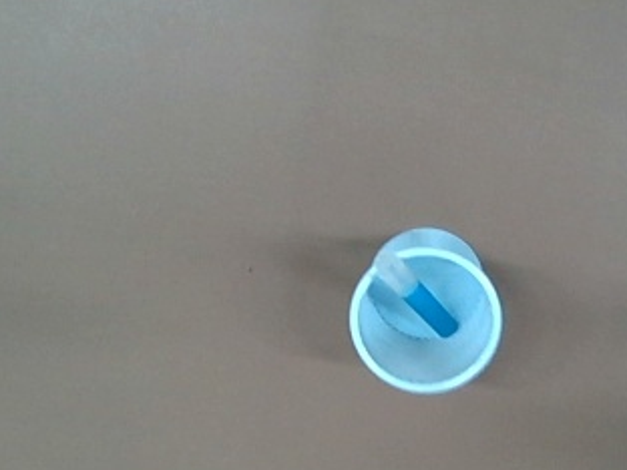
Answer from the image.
Q: From where this photo was taken, how far away is pixel column 334, row 314? Give it in m. Just the number.
A: 0.563
Q: How far back from the lens is pixel column 619, row 191? Give it in m. Just the number.
A: 0.522
Q: Not the pixel distance, the real one: how far is pixel column 334, row 314 from pixel column 619, row 191? Give it in m. Just the number.
A: 0.219
Q: Is pixel column 338, row 155 less than 0.2 meters from the camera?
A: nope
Q: What's the distance to pixel column 619, row 442 from the camera position? Give it in m. Just the number.
A: 0.550
